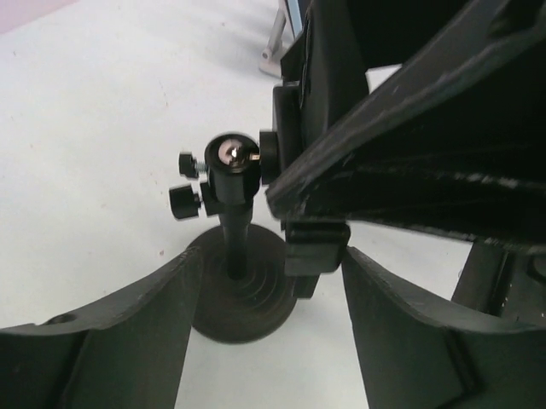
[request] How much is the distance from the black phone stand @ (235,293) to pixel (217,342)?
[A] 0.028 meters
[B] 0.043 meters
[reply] [B] 0.043 meters
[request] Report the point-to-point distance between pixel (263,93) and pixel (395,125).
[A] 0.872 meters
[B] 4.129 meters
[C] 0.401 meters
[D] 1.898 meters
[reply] [C] 0.401 meters
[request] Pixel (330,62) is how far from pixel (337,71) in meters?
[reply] 0.005 meters.
